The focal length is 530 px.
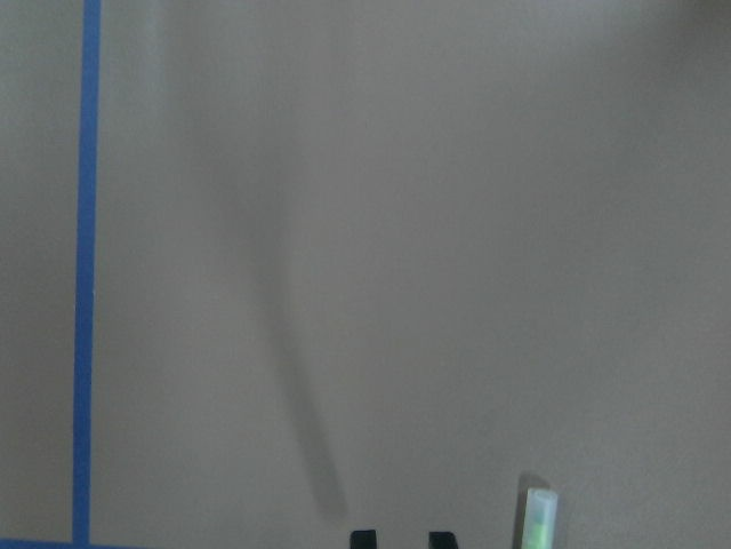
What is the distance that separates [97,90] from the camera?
287 mm

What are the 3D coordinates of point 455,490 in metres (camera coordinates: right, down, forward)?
(0.049, 0.116, 0.288)

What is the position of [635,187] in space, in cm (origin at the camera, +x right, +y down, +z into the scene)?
(14.2, -4.7, 27.8)

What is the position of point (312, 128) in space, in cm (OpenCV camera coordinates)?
(-2.8, -7.9, 28.3)

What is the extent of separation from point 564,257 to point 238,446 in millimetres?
204

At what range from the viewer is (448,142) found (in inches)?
11.05

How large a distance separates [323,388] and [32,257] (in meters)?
0.176

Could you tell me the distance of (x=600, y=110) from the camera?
0.909 ft

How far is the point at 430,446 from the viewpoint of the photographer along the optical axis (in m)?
0.288

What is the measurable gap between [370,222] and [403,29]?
0.337 feet

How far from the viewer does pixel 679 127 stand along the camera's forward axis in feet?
0.904

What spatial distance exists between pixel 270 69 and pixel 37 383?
0.709 feet

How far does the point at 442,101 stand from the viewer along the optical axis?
0.919ft

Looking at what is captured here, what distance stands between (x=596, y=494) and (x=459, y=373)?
9.9 cm

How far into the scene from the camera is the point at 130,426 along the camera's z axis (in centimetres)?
29.4

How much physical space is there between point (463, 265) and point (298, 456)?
0.137m

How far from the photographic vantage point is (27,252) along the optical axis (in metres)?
0.292

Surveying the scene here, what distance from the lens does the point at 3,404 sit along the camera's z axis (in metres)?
0.296
